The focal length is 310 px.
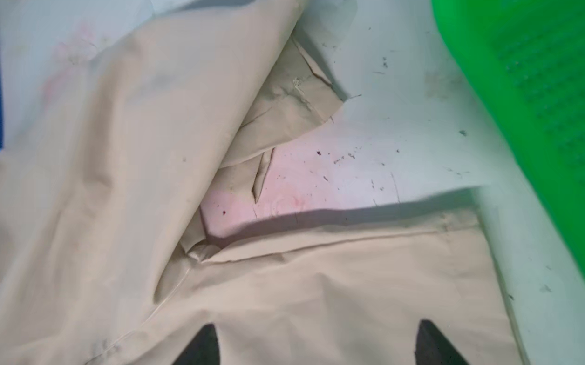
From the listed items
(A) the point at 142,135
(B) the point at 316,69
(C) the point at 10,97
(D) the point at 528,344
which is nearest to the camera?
(D) the point at 528,344

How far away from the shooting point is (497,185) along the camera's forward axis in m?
0.213

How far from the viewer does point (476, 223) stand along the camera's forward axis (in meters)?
0.215

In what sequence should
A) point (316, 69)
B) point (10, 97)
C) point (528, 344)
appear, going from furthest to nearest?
1. point (10, 97)
2. point (316, 69)
3. point (528, 344)

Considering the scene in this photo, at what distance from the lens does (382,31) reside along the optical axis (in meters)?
0.249

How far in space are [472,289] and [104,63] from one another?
386mm

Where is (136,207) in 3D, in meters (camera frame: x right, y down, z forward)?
(-0.147, 0.021, 0.312)

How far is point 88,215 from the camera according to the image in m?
0.332

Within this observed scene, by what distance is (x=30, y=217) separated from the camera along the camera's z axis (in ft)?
1.173

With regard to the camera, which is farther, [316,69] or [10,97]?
[10,97]

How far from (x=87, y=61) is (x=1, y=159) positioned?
139 mm

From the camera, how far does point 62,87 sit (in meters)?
0.365

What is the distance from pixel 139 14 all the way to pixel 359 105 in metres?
0.267

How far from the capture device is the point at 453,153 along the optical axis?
0.224 m

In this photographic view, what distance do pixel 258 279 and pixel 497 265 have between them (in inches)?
6.89

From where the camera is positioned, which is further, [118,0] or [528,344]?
[118,0]

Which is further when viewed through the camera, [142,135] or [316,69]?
[142,135]

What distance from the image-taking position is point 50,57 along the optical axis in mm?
379

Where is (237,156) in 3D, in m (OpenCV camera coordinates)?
(-0.047, -0.022, 0.281)

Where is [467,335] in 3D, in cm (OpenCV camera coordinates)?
(11.7, 9.4, 21.2)

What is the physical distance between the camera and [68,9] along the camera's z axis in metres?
0.379

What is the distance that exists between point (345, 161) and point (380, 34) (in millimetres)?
104

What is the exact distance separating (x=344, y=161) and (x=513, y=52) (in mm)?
144
